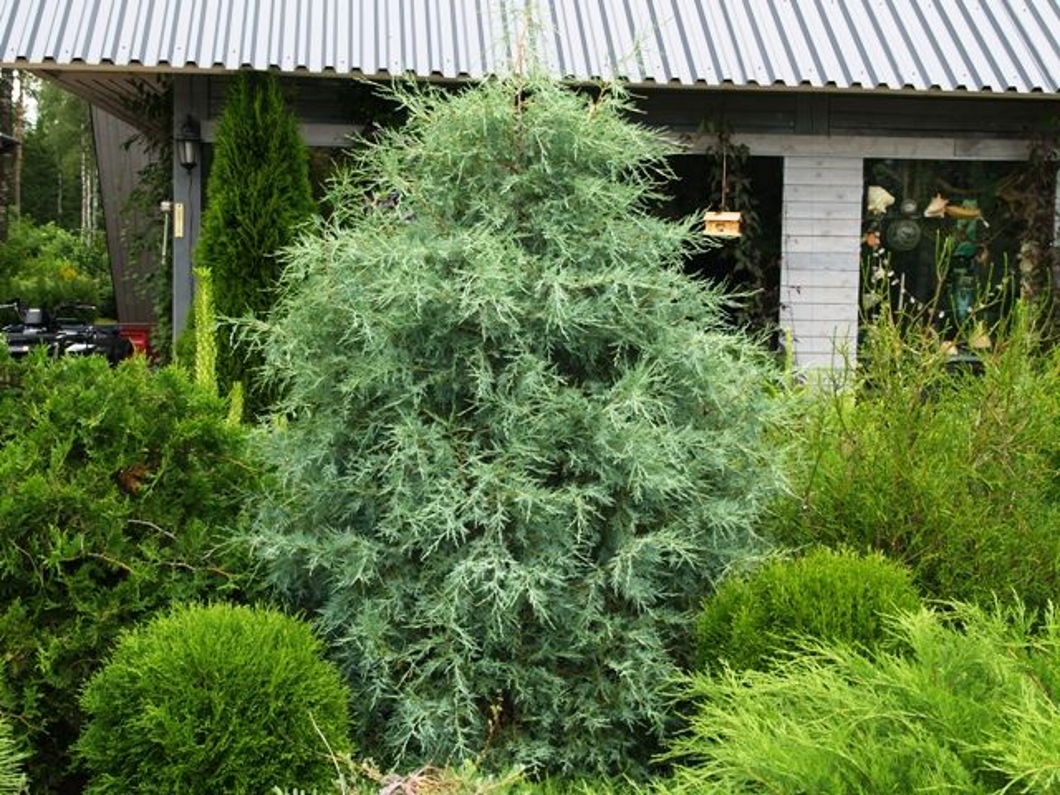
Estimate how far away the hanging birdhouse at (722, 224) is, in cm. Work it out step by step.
Opposite edges: (702, 222), (742, 222)
Real size ≈ 29.4 cm
Size in the image = 742 - 702 = 40 px
Focal length ≈ 1180 px
Distance from the camera = focal length * real size / size in the image = 1180 * 29.4 / 40 = 867.3 cm
